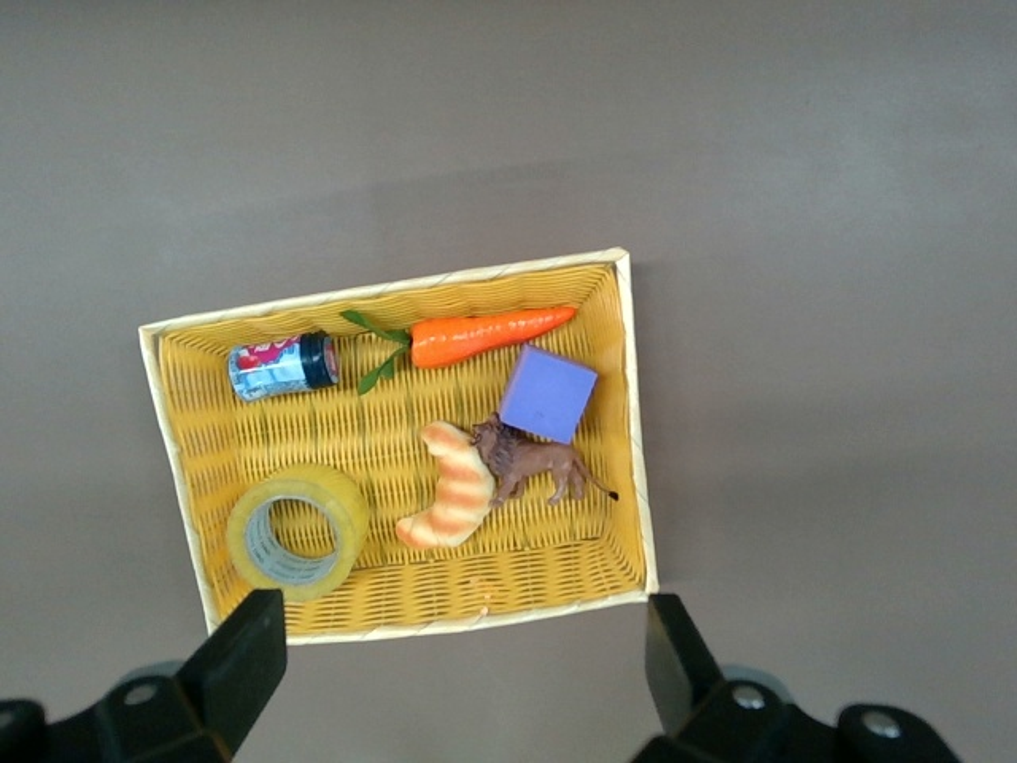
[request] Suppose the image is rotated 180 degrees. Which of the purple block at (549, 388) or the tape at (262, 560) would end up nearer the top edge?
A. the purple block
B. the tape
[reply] B.
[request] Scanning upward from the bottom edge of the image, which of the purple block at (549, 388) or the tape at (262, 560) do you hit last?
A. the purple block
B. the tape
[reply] A.
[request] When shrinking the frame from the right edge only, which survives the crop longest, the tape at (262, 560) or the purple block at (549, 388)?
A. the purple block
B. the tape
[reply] B.
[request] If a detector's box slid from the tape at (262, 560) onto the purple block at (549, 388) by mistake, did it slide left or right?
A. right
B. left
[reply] A.
